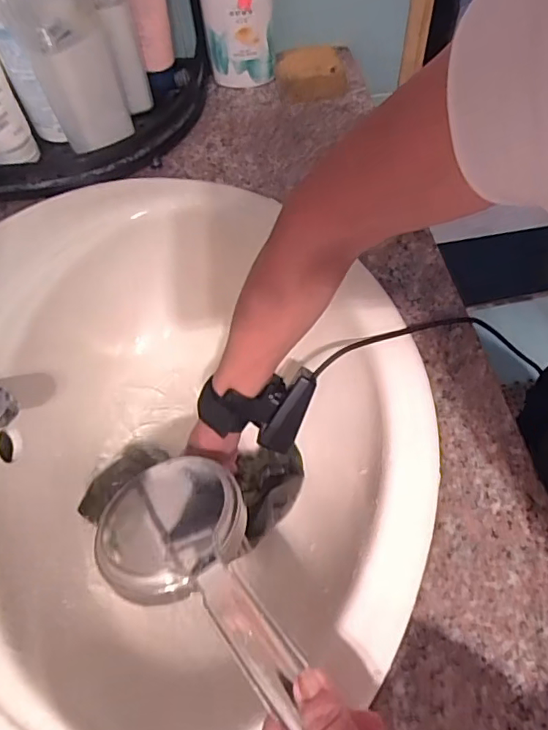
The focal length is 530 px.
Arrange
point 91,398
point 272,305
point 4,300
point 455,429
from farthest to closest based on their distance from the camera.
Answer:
point 91,398 → point 4,300 → point 455,429 → point 272,305

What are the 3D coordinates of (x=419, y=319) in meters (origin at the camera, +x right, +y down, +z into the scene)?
(0.140, -0.045, 0.495)

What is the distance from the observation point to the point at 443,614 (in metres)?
0.380

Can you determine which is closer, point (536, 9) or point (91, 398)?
point (536, 9)

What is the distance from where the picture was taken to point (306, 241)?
32.3cm

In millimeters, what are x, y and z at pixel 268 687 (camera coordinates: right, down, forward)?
(-1, 166, 299)

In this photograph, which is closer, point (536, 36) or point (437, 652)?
point (536, 36)

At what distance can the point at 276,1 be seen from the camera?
23.86 inches

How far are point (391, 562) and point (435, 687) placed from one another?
0.077 m

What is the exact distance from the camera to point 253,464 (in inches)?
20.86

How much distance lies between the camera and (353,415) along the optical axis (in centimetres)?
47.8

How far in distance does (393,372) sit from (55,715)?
12.71 inches

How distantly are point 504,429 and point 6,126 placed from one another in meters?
0.566

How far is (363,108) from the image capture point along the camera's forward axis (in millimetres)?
655

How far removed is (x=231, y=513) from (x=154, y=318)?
291mm

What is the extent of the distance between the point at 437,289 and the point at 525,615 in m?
0.284

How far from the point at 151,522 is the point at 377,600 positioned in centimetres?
26.8

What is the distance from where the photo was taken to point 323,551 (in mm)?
451

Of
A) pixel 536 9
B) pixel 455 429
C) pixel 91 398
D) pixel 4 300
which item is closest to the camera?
pixel 536 9

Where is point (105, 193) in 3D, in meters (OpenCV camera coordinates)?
(-0.176, -0.183, 0.567)

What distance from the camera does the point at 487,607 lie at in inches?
14.96

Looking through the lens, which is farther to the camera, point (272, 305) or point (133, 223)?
point (133, 223)

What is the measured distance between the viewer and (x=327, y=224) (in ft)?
1.018
